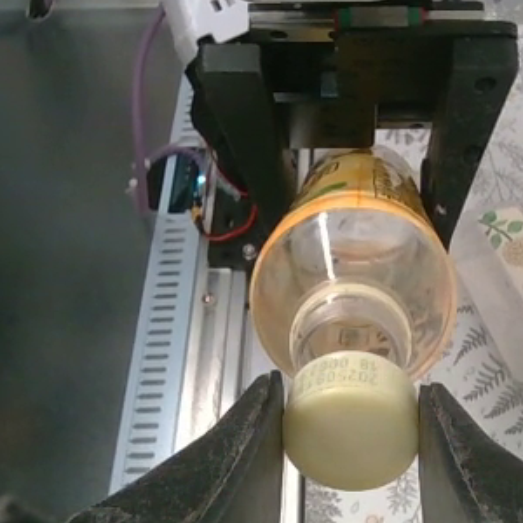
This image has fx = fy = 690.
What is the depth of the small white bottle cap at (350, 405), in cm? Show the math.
Real size ≈ 2.9 cm
Endpoints: (350, 353), (350, 490)
Size in the image = 490 - 353 = 137 px
Depth = focal length * real size / size in the image = 690 * 2.9 / 137 = 14.6 cm
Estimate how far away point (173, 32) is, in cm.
47.8
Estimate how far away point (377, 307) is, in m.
0.167
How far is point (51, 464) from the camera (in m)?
0.475
